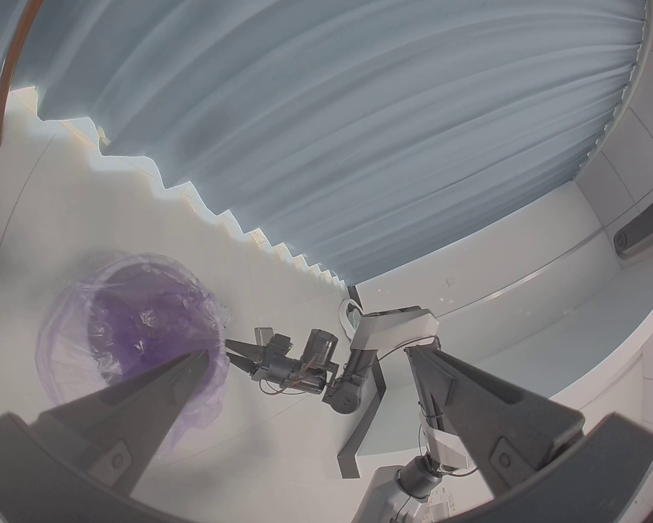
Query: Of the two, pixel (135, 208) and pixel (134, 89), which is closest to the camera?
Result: pixel (134, 89)
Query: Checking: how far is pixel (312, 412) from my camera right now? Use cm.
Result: Roughly 87.6 cm.
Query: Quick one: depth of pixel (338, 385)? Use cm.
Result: 35.9 cm from the camera.
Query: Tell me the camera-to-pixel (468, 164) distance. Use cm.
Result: Pixel (468, 164) sits about 85.5 cm away.
